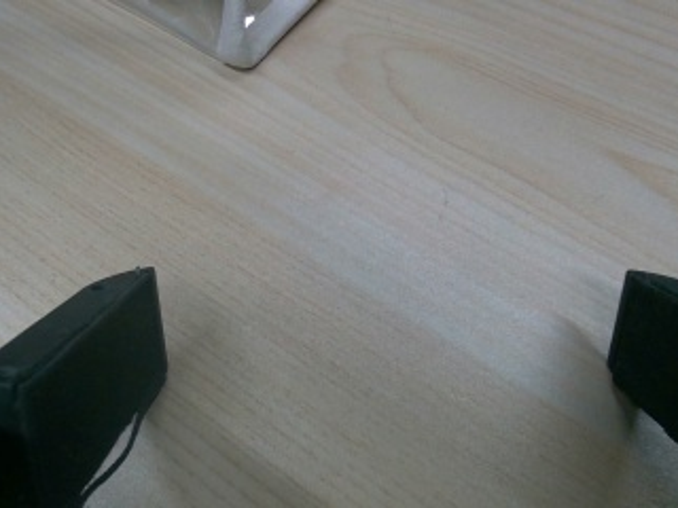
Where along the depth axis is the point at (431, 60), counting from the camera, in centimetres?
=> 13.8 cm.
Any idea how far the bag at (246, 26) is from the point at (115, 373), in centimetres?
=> 11.2 cm.
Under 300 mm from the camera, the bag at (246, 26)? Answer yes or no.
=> Yes.
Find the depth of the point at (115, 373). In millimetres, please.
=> 70 mm.
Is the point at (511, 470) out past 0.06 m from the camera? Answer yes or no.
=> Yes.
